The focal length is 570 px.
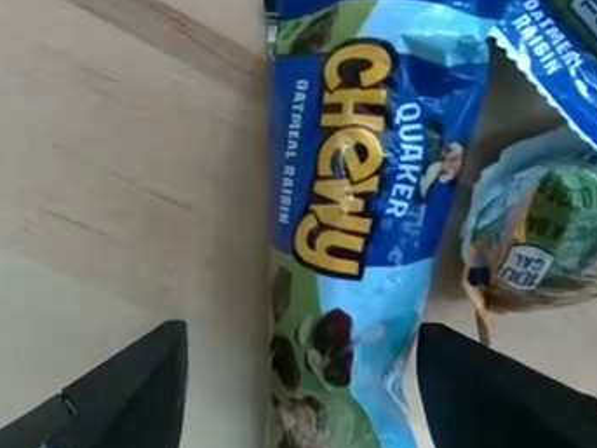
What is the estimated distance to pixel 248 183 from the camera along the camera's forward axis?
0.10 metres

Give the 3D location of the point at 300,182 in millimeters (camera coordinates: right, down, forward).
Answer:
(0, -6, 88)

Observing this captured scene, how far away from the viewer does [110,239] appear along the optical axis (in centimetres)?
10.1

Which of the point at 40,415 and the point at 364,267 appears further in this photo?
the point at 364,267

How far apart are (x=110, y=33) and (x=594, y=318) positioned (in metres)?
0.12

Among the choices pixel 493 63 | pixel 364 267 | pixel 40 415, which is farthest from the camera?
pixel 493 63

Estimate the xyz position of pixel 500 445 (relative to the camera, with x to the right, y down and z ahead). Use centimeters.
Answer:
(2.7, 3.0, 7.8)

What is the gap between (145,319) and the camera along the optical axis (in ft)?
0.35

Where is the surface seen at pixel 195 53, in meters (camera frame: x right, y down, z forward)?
(-0.018, -0.029, 0.097)

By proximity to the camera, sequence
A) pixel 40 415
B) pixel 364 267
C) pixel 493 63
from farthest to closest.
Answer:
pixel 493 63, pixel 364 267, pixel 40 415

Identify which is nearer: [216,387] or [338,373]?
[338,373]

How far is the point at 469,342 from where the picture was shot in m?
0.10

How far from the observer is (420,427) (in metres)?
0.12

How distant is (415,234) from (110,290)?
2.20 inches

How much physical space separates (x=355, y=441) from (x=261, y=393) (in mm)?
26

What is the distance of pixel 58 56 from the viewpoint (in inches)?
3.61

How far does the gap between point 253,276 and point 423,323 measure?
0.109 feet

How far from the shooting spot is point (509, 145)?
0.365ft

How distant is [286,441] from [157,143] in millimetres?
56

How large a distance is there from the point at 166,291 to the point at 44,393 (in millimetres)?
31

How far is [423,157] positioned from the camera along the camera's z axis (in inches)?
3.31

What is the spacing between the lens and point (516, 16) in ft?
0.32

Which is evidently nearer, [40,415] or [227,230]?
[40,415]
